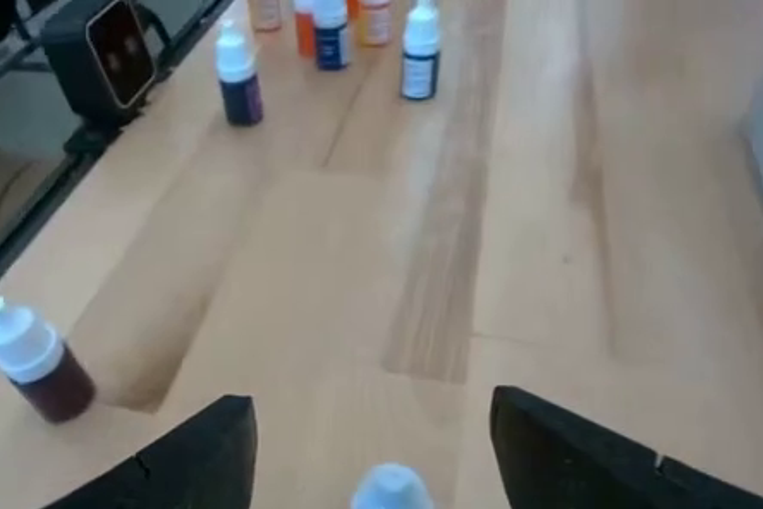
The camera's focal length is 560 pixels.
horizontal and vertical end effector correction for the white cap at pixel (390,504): Right: 0 inches, down: 1 inch
